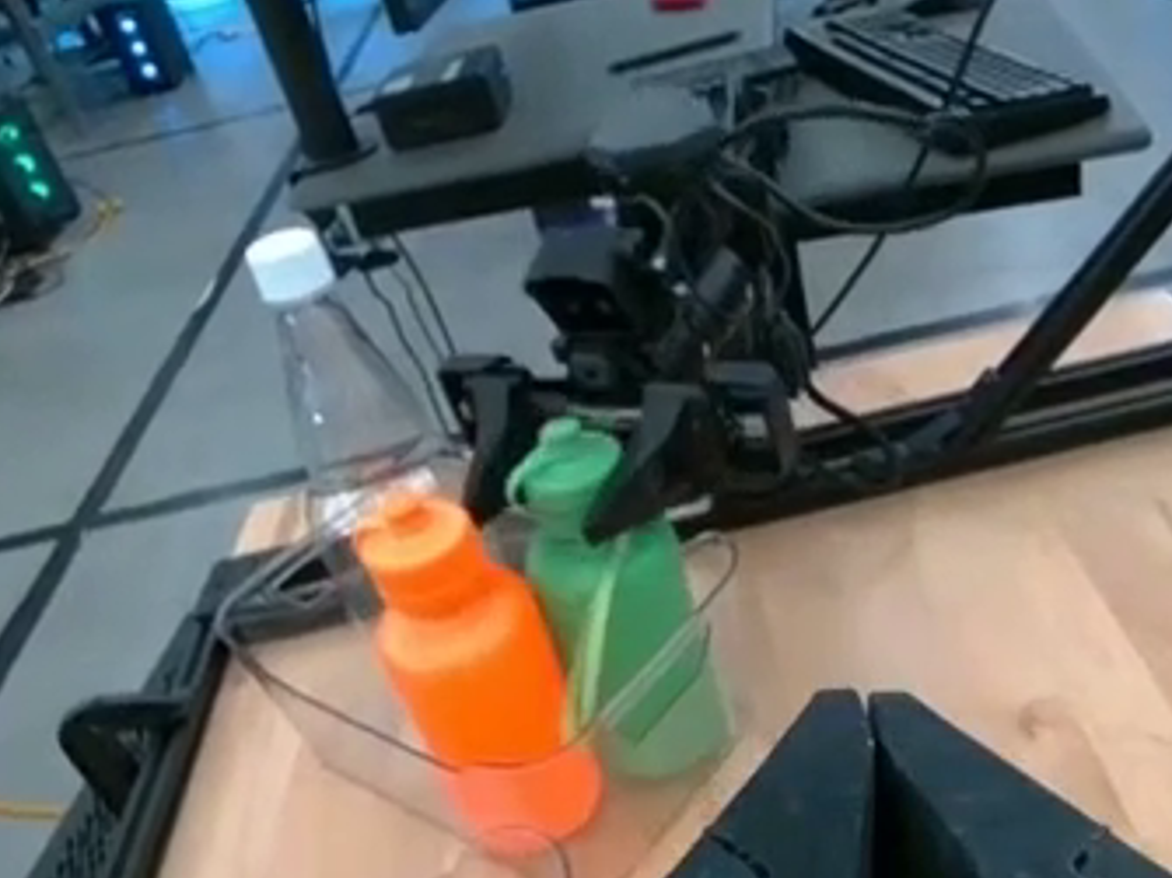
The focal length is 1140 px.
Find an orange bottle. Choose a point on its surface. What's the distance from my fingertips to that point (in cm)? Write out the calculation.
Where the fingertips would meet: pixel (863, 731), depth ≈ 11.0 cm
Orange bottle: pixel (463, 648), depth ≈ 47.8 cm
Ahead = object depth - fingertip depth = 47.8 - 11.0 = 36.8 cm
Right of the fingertips ≈ -13.4 cm
Down from the fingertips ≈ 3.0 cm
Distance = sqrt(ahead^2 + right^2 + down^2) = sqrt(36.8^2 + (-13.4)^2 + 3.0^2) = 39.3 cm
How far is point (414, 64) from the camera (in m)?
1.07
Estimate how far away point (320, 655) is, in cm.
70.2
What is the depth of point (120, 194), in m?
4.47
